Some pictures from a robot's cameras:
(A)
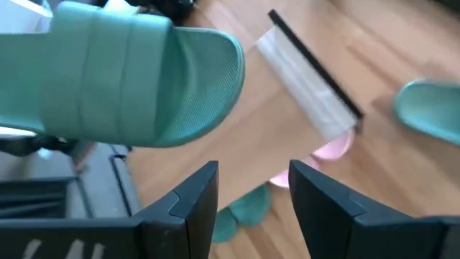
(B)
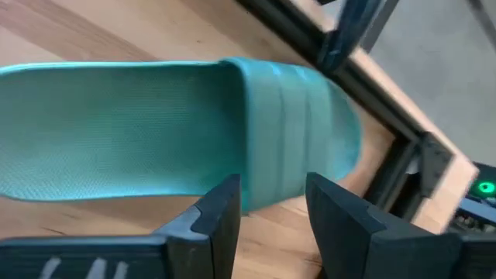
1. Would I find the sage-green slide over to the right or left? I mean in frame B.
left
